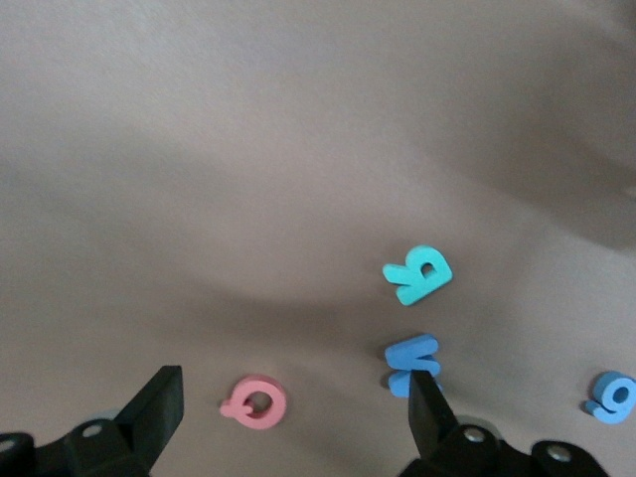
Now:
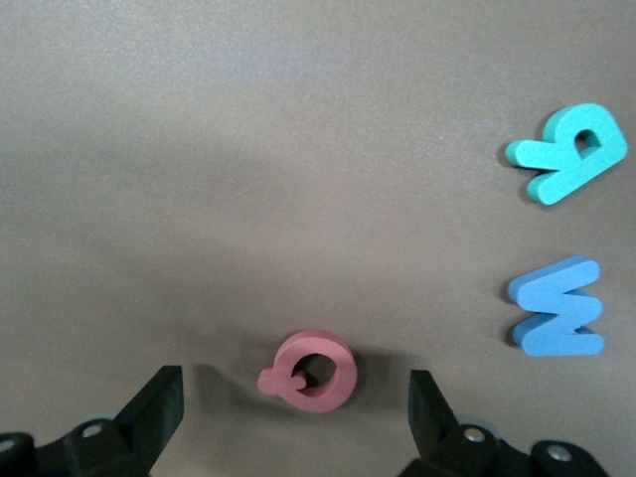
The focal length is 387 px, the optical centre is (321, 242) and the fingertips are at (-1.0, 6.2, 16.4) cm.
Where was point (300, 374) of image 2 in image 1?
[248, 404]
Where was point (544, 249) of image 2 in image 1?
[403, 330]
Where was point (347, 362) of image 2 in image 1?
[279, 396]
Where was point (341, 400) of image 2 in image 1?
[275, 421]
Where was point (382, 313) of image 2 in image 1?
[302, 365]
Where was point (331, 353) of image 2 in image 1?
[269, 390]
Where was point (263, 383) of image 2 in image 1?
[224, 409]
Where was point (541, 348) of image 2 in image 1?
[403, 392]
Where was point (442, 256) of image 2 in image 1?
[341, 331]
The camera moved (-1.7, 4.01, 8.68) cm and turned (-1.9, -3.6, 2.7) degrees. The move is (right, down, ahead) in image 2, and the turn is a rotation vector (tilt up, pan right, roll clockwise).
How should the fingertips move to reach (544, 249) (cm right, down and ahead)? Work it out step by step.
Match in image 1: (403, 330)
Lens distortion: small
Without the rotation = (403, 330) rotated by (1.9, 3.6, -2.7) degrees = (432, 313)
Parallax in x = 432 - 544 = -112 px
Pixels from centre = 432 - 321 = 111 px
Depth = (focal length × move right - pixels from centre × move ahead) / parallax = (387 × (-1.7) - 111 × 8.68) / (-112) = (-657.9 - 963.48) / (-112) = -1621.38 / (-112) = 14.5 cm
Right of the camera = (x - centre x) × depth / focal length = (544 - 321) × 14.5 / 387 = 8.4 cm
Down from the camera = (y - centre y) × depth / focal length = (249 - 242) × 14.5 / 387 = 0.3 cm
Offset = (right, down, depth) - fingertips = (8.4, 0.3, 14.5) - (-1.0, 6.2, 16.4) = (9.4, -5.9, -1.9) cm
Would closing now pinch that exact spot? no
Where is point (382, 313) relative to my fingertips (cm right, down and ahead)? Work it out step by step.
Match in image 1: (302, 365)
Lens distortion: small
Without the rotation = (302, 365) rotated by (1.9, 3.6, -2.7) degrees = (332, 351)
Parallax in x = 332 - 382 = -50 px
Pixels from centre = 332 - 321 = 11 px
Depth = (focal length × move right - pixels from centre × move ahead) / parallax = (387 × (-1.7) - 11 × 8.68) / (-50) = (-657.9 - 95.48) / (-50) = -753.38 / (-50) = 15.1 cm
Right of the camera = (x - centre x) × depth / focal length = (382 - 321) × 15.1 / 387 = 2.4 cm
Down from the camera = (y - centre y) × depth / focal length = (313 - 242) × 15.1 / 387 = 2.8 cm
Offset = (right, down, depth) - fingertips = (2.4, 2.8, 15.1) - (-1.0, 6.2, 16.4) = (3.4, -3.4, -1.3) cm
Would closing now pinch that exact spot? no
